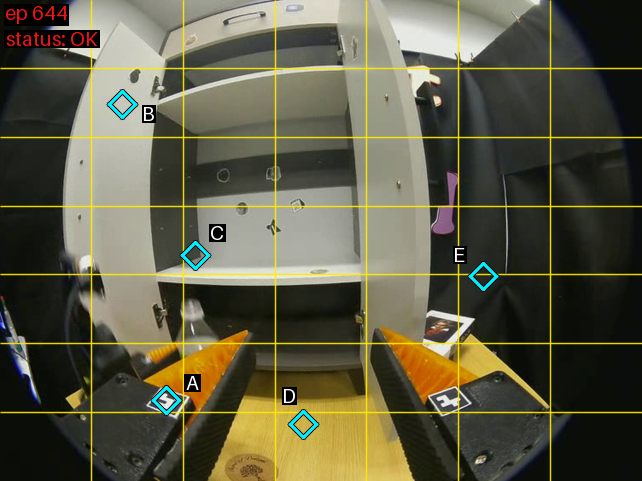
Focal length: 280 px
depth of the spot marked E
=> 110.2 centimeters
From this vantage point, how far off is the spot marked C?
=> 83.9 centimeters
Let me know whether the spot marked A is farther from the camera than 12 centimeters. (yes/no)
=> no
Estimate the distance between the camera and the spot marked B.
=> 40.3 centimeters
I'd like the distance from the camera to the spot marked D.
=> 43.8 centimeters
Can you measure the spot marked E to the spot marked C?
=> 122.5 centimeters
